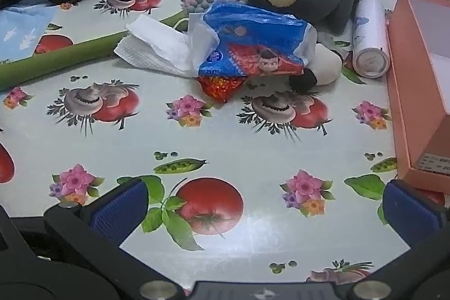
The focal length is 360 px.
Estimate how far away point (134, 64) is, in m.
0.489
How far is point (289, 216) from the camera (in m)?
0.360
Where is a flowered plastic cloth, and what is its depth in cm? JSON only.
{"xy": [219, 143], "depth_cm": 42.0}
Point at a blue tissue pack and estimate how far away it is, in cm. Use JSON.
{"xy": [255, 43], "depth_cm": 46.8}
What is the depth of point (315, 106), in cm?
49.4
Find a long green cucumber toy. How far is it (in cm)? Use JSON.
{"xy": [49, 63], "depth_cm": 44.2}
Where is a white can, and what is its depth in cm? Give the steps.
Position in the image: (371, 37)
Opposite edges: (352, 38), (387, 36)
Apparent size = √((387 - 352)² + (38 - 36)²) = 35 px
Actual size ≈ 5.7 cm
Distance from the camera = focal length × actual size / apparent size = 360 × 5.7 / 35 = 58.6 cm
